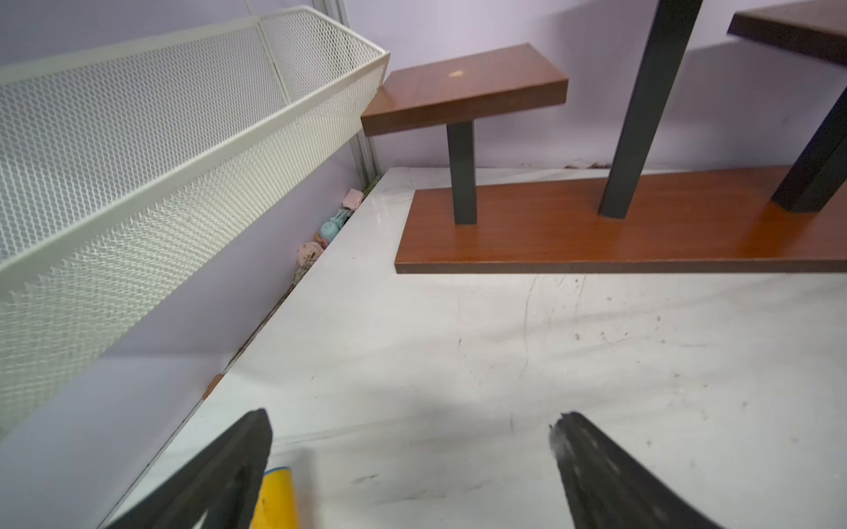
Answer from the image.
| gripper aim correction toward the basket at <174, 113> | 19.0 centimeters to the left, then 8.0 centimeters up |
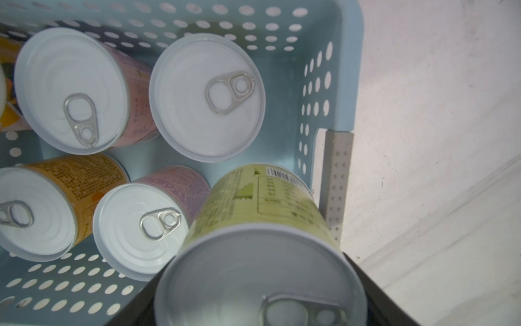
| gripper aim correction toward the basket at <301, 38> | 3.1 centimeters to the right, then 10.2 centimeters up |
